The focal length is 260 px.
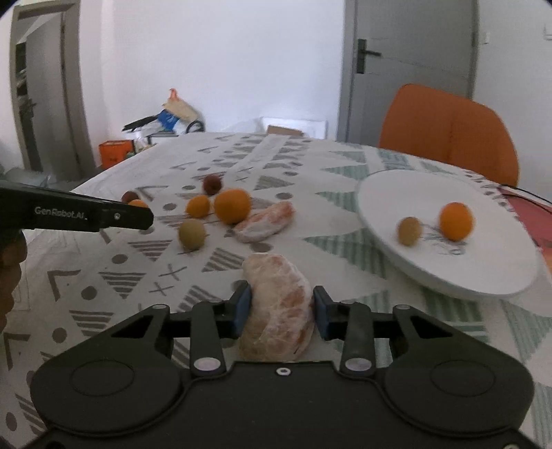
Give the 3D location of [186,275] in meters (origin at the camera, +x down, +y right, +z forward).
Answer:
(0.038, -0.079, 0.195)

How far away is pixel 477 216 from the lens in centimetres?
24.0

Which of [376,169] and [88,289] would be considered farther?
[376,169]

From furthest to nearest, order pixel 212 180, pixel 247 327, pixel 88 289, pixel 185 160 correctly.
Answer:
1. pixel 185 160
2. pixel 212 180
3. pixel 88 289
4. pixel 247 327

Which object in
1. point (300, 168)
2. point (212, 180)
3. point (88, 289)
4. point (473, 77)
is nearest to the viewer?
point (88, 289)

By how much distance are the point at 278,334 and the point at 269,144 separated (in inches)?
16.21

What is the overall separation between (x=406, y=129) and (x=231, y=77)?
1432 mm

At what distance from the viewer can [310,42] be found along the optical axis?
4.336 feet

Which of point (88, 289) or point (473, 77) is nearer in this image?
point (88, 289)

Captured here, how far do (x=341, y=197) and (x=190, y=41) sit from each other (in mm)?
1949

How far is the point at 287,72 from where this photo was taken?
147.5 cm

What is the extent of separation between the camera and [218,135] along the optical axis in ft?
1.75

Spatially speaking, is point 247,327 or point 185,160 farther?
point 185,160

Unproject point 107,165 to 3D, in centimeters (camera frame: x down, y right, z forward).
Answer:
(-63.5, -180.7, 214.0)

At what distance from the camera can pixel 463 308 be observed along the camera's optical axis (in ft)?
0.54

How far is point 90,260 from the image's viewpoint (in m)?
0.20

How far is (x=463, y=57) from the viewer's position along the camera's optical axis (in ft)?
3.47

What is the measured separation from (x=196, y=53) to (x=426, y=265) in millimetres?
2026

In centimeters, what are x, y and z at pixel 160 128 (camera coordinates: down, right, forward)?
(-78.0, -97.0, 175.5)

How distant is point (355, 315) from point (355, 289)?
10.6 cm

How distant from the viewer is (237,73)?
155.0 cm

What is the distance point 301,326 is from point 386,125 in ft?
2.13

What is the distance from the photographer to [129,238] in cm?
23.2
